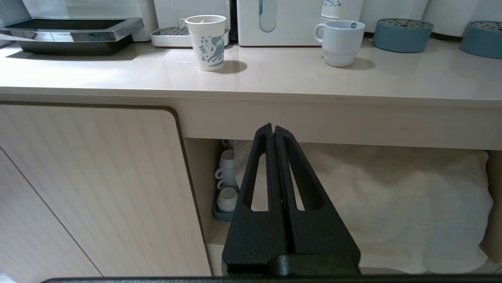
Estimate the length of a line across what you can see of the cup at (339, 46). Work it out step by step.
True size ≈ 9.7 cm
Edges: (339, 20), (339, 67)
Size in the image = 67 - 20 = 47 px
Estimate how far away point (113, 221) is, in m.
0.695
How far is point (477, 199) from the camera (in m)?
0.695
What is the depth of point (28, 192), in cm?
65.0
